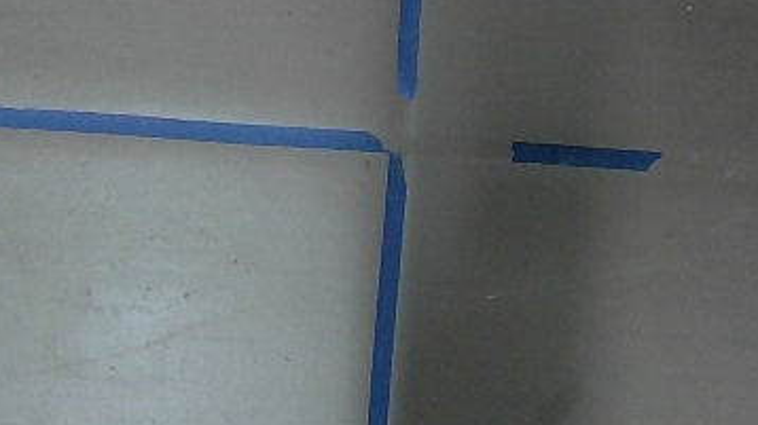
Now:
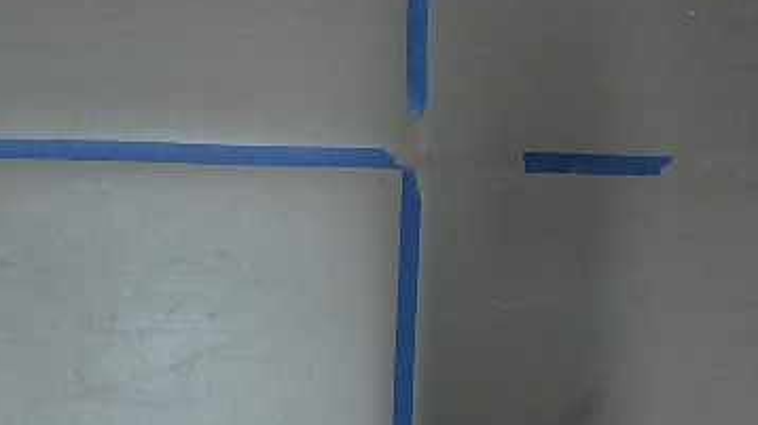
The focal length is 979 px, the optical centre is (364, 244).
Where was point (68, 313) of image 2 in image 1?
[42, 287]
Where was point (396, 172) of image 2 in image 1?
[383, 156]
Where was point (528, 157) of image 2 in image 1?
[517, 146]
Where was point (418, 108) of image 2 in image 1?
[407, 93]
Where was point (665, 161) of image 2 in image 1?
[655, 157]
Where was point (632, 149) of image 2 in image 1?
[621, 142]
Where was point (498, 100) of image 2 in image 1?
[489, 87]
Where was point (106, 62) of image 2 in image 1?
[90, 31]
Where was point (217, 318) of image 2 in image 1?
[194, 297]
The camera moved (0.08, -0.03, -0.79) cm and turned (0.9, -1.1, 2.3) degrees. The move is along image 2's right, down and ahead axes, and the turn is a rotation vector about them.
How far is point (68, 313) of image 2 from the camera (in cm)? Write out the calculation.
Same point in image 1: (42, 287)
Lens distortion: small
Corrected for the turn = (42, 287) rotated by (-0.9, 1.1, -2.3) degrees = (65, 315)
Parallax in x = 65 − 68 = -3 px, too small to triangulate
Depth by eye ≈ 50.3 cm
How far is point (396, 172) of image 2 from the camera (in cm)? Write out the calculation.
Same point in image 1: (383, 156)
Lens distortion: small
Corrected for the turn = (383, 156) rotated by (-0.9, 1.1, -2.3) degrees = (399, 170)
Parallax in x = 399 − 396 = 3 px, too small to triangulate
Depth by eye ≈ 49.3 cm
